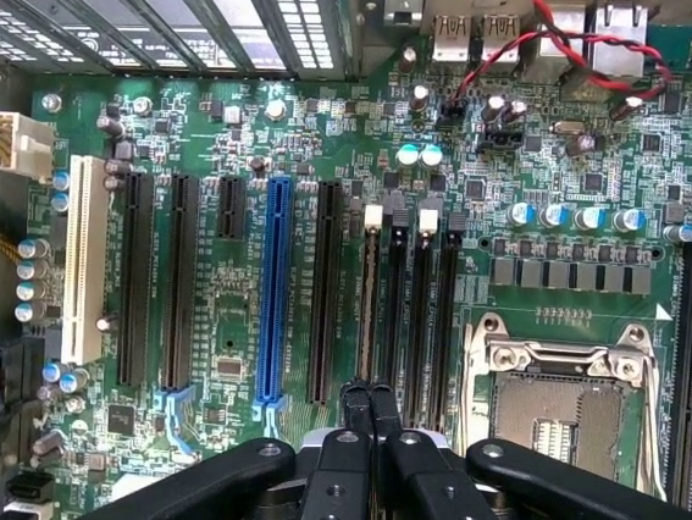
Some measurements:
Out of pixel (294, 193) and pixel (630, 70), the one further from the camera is pixel (294, 193).
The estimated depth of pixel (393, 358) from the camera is 19.5 cm.
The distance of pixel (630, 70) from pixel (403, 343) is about 12.6 cm.
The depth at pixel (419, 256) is 19.3 cm.
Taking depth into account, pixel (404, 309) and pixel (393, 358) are 2.0 cm apart.
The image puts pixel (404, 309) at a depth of 19.6 cm.
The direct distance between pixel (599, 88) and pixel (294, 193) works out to 12.2 cm.
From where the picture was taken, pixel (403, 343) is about 19.6 cm away.
